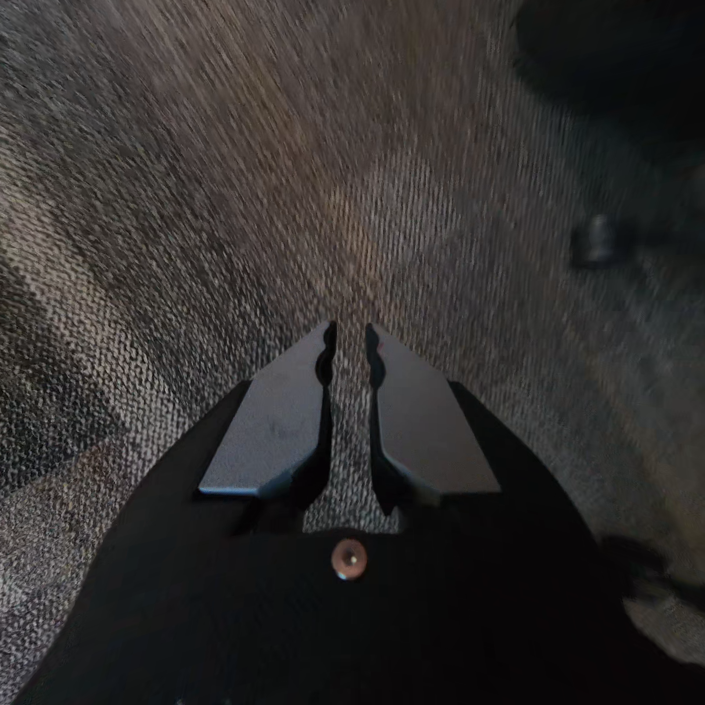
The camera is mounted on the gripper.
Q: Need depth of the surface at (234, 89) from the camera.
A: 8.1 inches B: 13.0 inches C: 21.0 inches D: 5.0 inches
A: B
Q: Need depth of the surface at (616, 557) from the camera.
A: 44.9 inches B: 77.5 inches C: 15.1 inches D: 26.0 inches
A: C
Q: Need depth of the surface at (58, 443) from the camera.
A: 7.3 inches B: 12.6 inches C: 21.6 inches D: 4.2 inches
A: B
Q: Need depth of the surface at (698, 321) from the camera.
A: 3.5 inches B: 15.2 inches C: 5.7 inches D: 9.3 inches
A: B
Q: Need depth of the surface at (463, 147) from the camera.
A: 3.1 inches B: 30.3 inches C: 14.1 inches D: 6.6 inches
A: C
